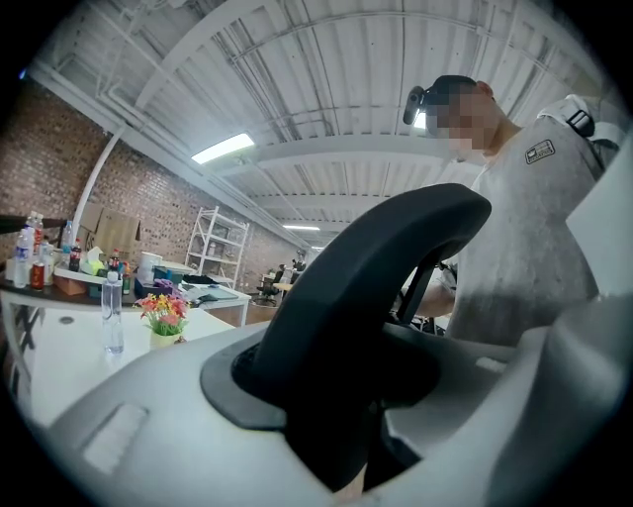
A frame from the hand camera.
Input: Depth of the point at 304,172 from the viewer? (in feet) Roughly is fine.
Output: 9 feet
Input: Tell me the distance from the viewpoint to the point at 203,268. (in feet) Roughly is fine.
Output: 9 feet
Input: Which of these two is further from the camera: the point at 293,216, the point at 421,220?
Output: the point at 293,216
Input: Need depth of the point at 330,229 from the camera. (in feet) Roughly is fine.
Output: 16 feet
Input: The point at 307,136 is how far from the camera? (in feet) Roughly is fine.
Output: 6 feet
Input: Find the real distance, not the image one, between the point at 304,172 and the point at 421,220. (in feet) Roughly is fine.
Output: 10 feet
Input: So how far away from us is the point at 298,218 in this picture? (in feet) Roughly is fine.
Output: 16 feet
